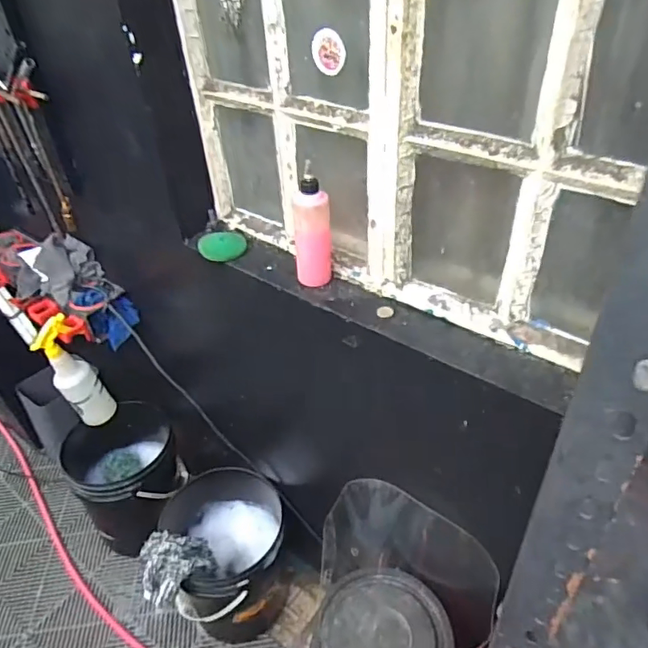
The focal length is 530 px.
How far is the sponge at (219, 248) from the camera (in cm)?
90.6
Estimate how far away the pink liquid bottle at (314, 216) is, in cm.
77.8
